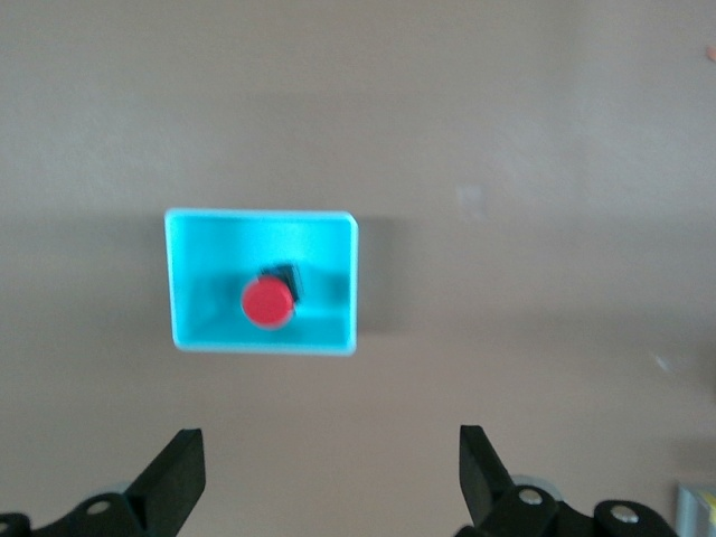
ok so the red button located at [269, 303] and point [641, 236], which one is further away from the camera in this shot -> point [641, 236]
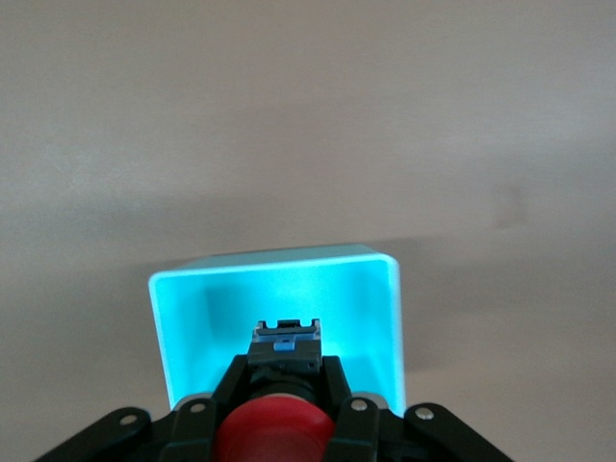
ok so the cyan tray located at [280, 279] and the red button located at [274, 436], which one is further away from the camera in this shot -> the cyan tray
